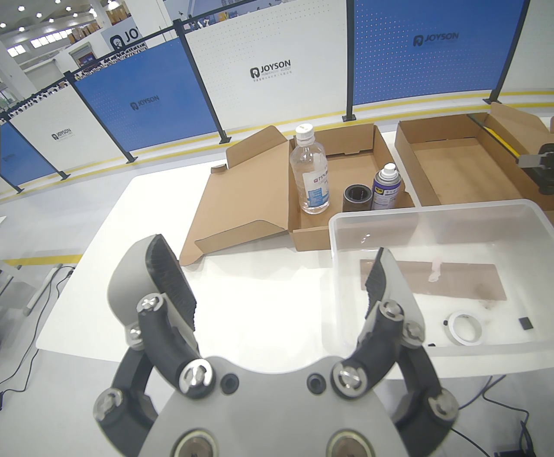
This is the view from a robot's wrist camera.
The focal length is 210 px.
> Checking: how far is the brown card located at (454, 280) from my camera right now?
0.318 m.
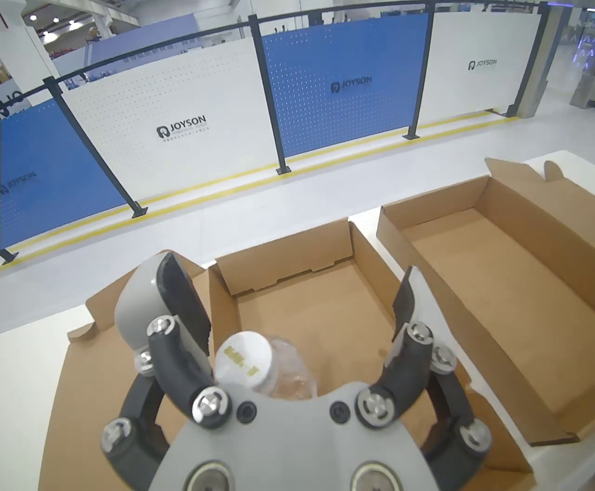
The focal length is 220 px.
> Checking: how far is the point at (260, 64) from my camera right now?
1.671 m.
